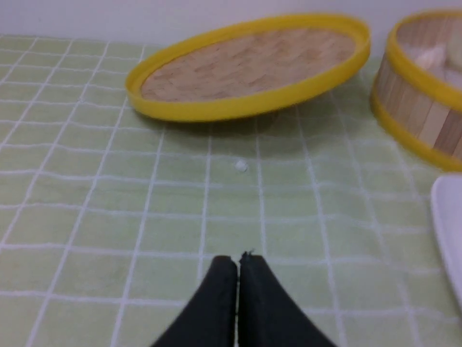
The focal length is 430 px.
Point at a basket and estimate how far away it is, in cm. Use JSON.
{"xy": [254, 66], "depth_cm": 51.4}
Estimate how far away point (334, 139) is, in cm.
44.9
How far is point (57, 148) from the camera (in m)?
0.402
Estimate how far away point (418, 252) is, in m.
0.341
